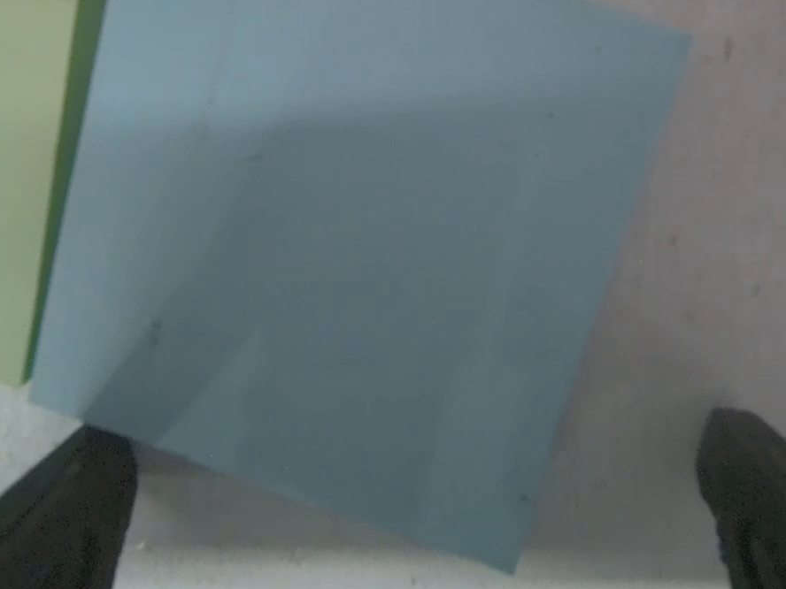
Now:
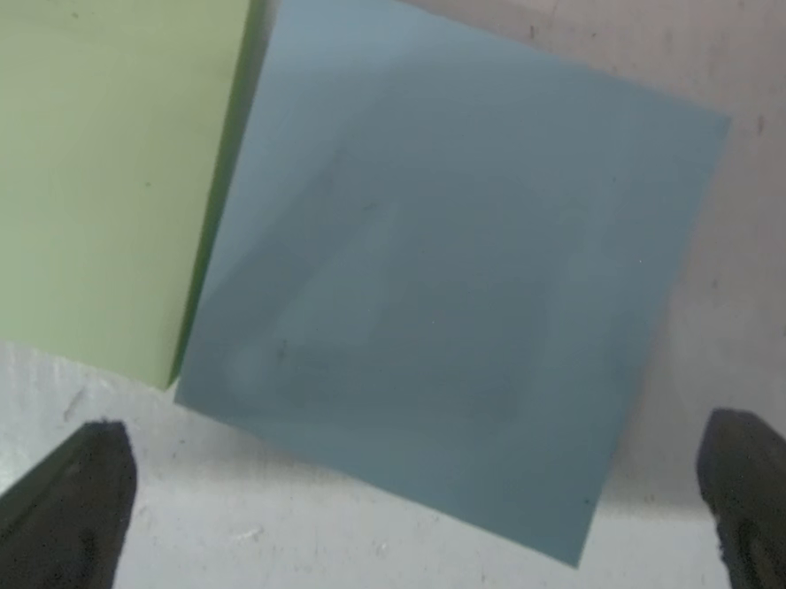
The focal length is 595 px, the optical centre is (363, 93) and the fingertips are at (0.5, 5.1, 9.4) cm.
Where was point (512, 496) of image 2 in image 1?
[437, 497]
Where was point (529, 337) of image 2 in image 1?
[454, 308]
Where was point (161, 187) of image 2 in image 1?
out of view
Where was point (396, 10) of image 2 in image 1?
out of view
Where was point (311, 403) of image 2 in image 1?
[194, 396]
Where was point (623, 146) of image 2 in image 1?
[563, 74]
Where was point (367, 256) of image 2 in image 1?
[255, 217]
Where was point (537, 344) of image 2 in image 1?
[463, 316]
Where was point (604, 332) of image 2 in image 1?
[544, 300]
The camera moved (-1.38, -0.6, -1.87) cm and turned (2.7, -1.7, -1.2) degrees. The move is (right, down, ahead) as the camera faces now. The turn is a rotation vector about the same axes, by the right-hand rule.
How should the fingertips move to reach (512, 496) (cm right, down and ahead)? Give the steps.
Same point in image 1: (437, 497)
Lens distortion: small
Corrected for the turn = (437, 497) rotated by (-2.7, 1.7, 1.2) degrees = (449, 543)
Disparity in x = 449 - 512 = -63 px
Pixels from centre = 449 - 363 = 86 px
Depth = (focal length * move right - pixels from centre * move ahead) / disparity = (595 * (-1.38) - 86 * (-1.87)) / (-63) = (-821.1 - (-160.82)) / (-63) = -660.28 / (-63) = 10.5 cm
Right of the camera ≈ 2.6 cm
Down from the camera ≈ 6.6 cm
Offset = (right, down, depth) - fingertips = (2.6, 6.6, 10.5) - (0.5, 5.1, 9.4) = (2.1, 1.5, 1.1) cm
Between the fingers? no
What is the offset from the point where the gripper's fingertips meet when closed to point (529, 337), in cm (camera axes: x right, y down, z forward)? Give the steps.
Same point in image 1: (454, 308)
Lens distortion: small
Corrected for the turn = (454, 308) rotated by (-2.7, 1.7, 1.2) degrees = (469, 344)
Disparity in x = 469 - 529 = -60 px
Pixels from centre = 469 - 363 = 106 px
Depth = (focal length * move right - pixels from centre * move ahead) / disparity = (595 * (-1.38) - 106 * (-1.87)) / (-60) = (-821.1 - (-198.22)) / (-60) = -622.88 / (-60) = 10.4 cm
Right of the camera ≈ 2.9 cm
Down from the camera ≈ 4.0 cm
Offset = (right, down, depth) - fingertips = (2.9, 4.0, 10.4) - (0.5, 5.1, 9.4) = (2.4, -1.1, 1.0) cm
Between the fingers? maybe
